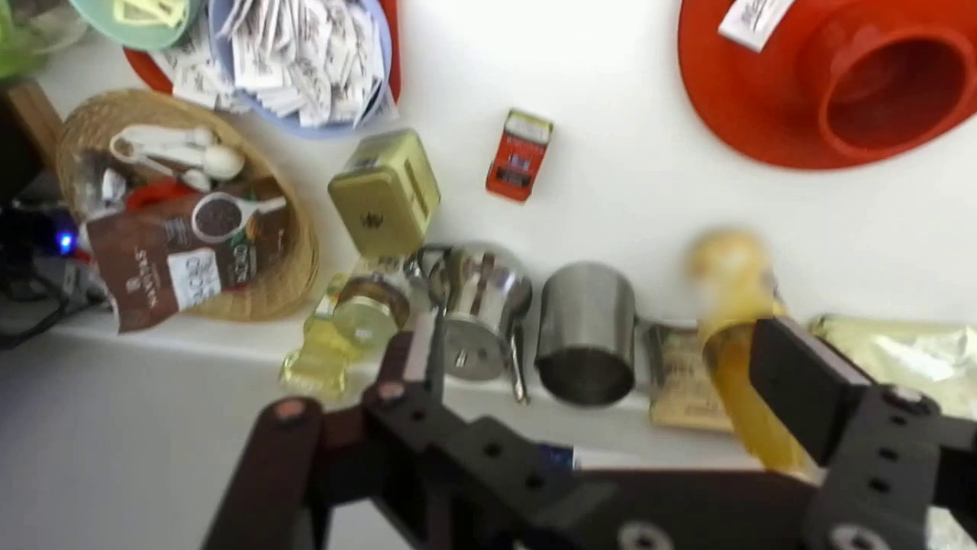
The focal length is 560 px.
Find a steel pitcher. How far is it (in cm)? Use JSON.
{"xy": [587, 328], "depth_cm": 53.9}
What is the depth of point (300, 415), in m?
0.105
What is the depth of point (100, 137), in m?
0.567
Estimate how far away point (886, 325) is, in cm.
59.7
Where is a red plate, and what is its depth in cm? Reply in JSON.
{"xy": [733, 92], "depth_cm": 46.5}
